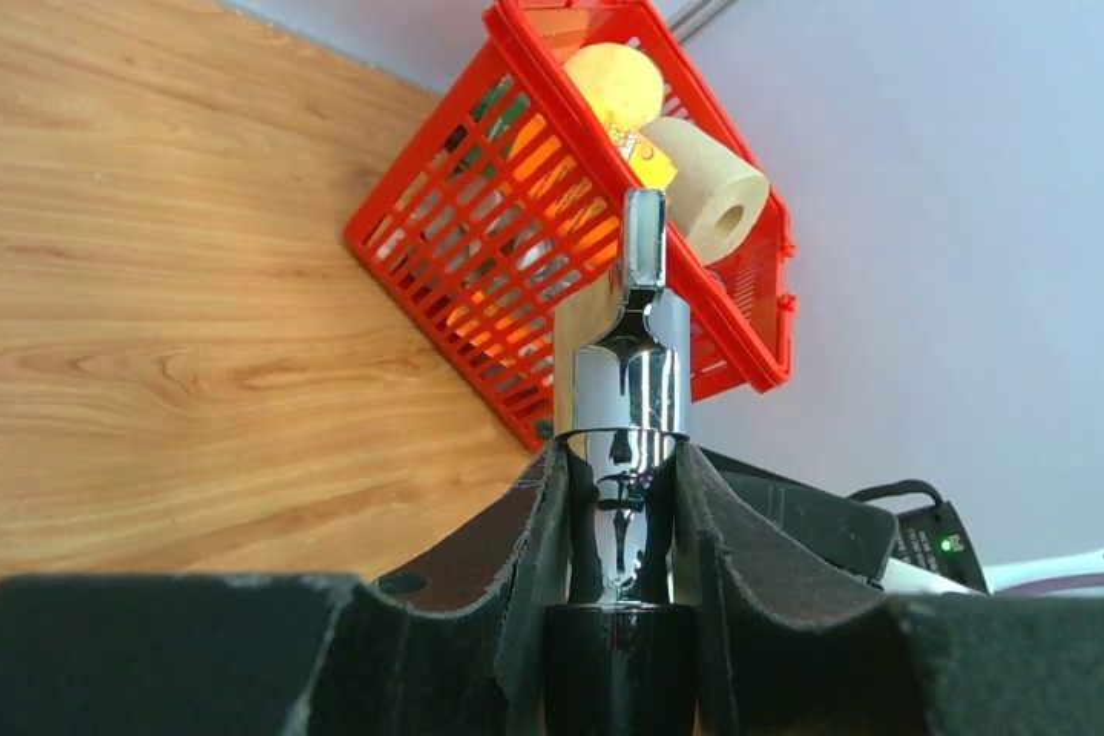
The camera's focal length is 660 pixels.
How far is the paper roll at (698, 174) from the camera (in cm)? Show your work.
Actual span ~ 14.1 cm
Opposite edges: (657, 118), (745, 236)
Span in the image = sqrt((745 - 657)**2 + (236 - 118)**2) = 147 px
Distance from the camera = focal length * actual span / span in the image = 660 * 14.1 / 147 = 63.3 cm
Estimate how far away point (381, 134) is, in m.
0.644
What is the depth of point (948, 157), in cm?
76.1
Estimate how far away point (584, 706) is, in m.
0.105
